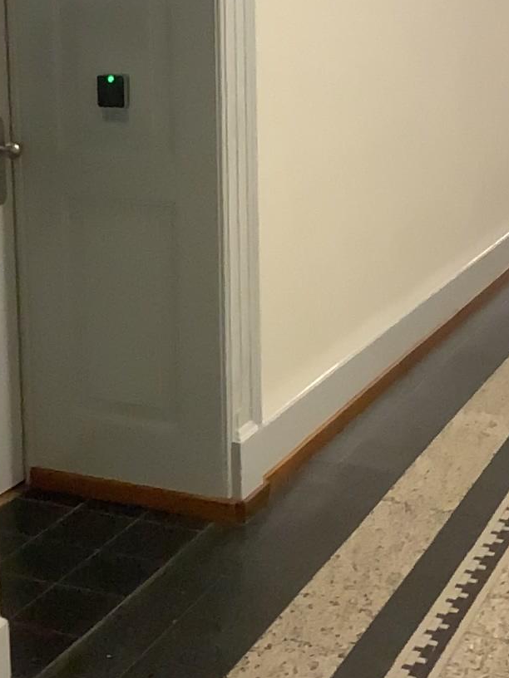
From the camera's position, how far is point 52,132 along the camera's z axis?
359 centimetres

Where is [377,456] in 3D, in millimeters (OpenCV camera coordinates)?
(367, 348, 4077)

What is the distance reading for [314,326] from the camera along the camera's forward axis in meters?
4.20

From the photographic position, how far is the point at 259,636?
3050mm

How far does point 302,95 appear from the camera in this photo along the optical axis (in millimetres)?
3886

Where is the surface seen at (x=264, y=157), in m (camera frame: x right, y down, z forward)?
(0.03, -0.51, 3.73)

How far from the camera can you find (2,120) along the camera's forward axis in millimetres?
3683

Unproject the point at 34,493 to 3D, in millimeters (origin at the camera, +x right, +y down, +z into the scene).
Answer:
(-630, 439, 3846)

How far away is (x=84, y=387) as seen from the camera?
377cm

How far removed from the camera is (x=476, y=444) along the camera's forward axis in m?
4.16

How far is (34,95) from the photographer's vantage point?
359 centimetres

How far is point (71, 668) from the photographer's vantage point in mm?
2919
